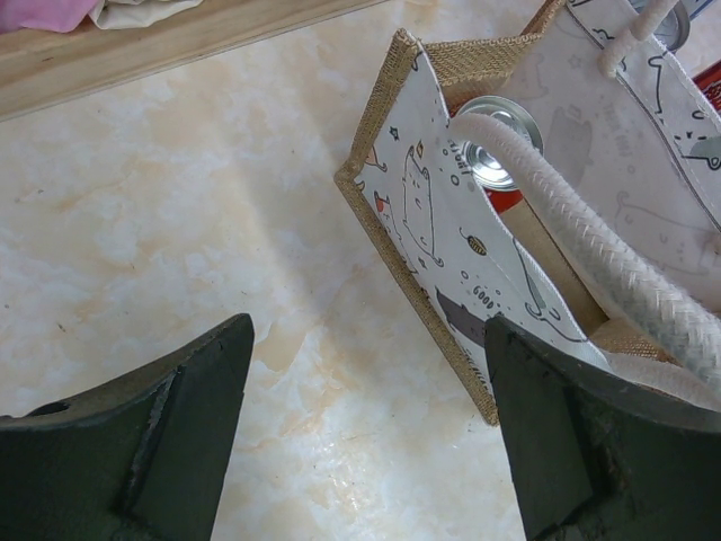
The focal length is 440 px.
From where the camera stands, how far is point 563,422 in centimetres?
8.8

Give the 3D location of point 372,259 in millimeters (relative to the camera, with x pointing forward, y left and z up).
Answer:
(325, -4, 8)

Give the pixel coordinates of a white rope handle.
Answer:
(608, 259)

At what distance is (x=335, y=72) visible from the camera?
0.346 meters

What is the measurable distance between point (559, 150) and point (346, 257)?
0.171 metres

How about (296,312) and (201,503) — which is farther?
(296,312)

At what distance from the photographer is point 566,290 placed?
0.350m

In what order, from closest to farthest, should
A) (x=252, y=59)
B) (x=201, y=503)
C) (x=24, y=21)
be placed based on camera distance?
(x=201, y=503) → (x=24, y=21) → (x=252, y=59)

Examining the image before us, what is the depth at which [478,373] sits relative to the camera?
0.310m

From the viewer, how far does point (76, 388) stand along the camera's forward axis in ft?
0.886

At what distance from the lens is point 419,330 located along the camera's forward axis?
1.059ft

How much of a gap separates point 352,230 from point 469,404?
15.3cm

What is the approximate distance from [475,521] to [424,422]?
7.8cm

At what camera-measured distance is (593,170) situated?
298mm

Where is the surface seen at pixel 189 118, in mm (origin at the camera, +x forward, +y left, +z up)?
(315, 127, 110)

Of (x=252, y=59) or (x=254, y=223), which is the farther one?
(x=252, y=59)

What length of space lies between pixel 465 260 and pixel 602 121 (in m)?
0.139

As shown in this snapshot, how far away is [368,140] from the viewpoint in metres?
0.257
